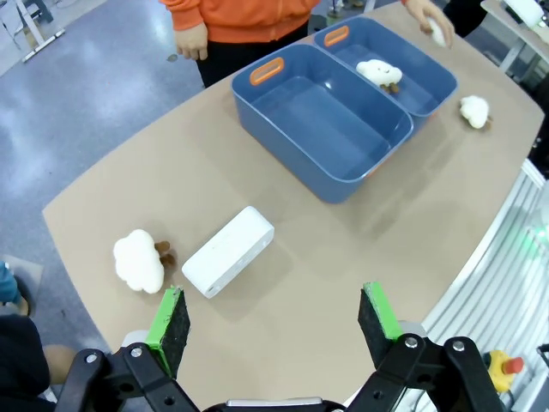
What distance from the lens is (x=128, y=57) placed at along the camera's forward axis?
1.94 metres

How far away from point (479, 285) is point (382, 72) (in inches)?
20.96

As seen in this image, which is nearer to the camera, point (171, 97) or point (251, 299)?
point (251, 299)

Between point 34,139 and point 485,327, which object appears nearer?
point 485,327

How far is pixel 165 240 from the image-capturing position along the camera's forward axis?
48.2 cm

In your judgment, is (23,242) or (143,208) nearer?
(143,208)

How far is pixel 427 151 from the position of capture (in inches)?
22.30

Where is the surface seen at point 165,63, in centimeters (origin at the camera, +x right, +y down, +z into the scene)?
(-74.8, -101.4, 190.2)

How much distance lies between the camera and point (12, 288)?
1.05 meters

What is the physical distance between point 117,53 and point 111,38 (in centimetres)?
29.4

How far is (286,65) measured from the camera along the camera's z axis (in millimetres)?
573

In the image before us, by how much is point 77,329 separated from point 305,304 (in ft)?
4.31

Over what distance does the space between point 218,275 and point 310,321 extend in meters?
0.15

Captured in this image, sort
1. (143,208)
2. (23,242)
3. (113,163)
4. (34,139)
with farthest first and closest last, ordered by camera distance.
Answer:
(34,139)
(23,242)
(113,163)
(143,208)

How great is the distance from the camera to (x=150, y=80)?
183.6 centimetres

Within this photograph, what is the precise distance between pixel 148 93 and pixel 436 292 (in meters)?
1.92

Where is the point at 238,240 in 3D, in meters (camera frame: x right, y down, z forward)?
(-0.047, 0.040, 0.412)

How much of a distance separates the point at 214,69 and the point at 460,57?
72.0 cm

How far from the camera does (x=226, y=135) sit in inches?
22.20

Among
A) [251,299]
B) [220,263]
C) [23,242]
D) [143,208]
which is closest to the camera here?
[220,263]

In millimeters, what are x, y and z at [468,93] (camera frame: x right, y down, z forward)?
(498, -301, 648)

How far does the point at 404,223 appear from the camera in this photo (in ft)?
1.66

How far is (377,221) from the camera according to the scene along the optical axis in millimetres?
505
